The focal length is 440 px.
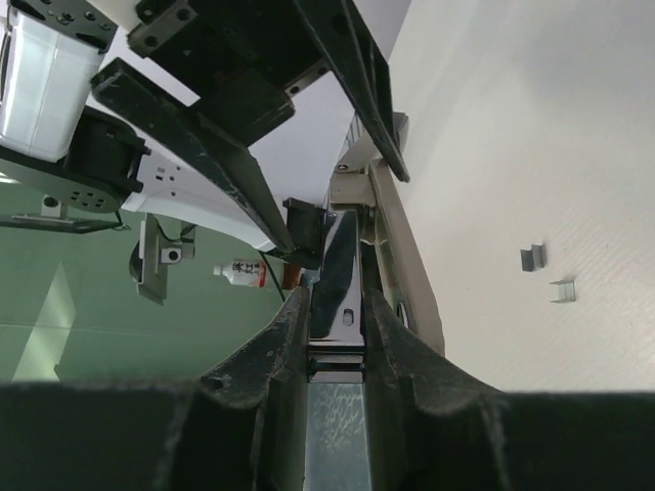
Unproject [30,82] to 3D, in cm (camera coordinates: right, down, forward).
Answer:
(-21.8, -12.0, 32.7)

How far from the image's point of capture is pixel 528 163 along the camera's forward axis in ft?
1.07

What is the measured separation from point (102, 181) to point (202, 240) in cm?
78.4

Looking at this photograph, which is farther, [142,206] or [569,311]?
[142,206]

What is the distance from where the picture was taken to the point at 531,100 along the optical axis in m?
0.33

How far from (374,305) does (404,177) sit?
11.9 centimetres

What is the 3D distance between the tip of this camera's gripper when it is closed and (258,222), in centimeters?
9.6

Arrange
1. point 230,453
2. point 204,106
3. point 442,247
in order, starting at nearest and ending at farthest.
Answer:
point 230,453
point 204,106
point 442,247

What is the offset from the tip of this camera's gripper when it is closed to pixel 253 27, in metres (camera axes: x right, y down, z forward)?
(-0.039, -0.123, 0.063)

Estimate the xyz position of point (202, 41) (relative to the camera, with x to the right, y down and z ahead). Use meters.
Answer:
(-0.060, -0.099, 0.214)

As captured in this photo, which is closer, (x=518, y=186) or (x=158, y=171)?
(x=518, y=186)

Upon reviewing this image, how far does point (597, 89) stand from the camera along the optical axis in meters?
0.27

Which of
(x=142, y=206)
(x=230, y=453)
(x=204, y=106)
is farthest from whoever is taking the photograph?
(x=142, y=206)

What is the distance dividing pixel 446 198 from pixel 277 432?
428 mm

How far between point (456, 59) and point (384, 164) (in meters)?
0.31

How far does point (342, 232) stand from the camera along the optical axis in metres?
0.17

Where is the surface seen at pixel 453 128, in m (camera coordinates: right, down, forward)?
(0.132, -0.122, 0.453)

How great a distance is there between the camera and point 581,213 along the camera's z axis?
27.1cm

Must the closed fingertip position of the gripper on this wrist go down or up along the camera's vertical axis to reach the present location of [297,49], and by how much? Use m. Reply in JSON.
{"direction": "up", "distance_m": 0.121}

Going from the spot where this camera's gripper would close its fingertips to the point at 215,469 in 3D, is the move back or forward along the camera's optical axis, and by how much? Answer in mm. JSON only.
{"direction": "back", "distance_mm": 113}

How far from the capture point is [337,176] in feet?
0.74

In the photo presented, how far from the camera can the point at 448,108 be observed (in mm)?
469

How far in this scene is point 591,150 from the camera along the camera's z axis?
0.27 m

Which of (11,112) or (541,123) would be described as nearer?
(541,123)

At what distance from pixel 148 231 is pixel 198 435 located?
3.310ft

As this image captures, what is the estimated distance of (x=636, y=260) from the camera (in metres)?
0.23

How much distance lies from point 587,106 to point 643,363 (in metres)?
0.16
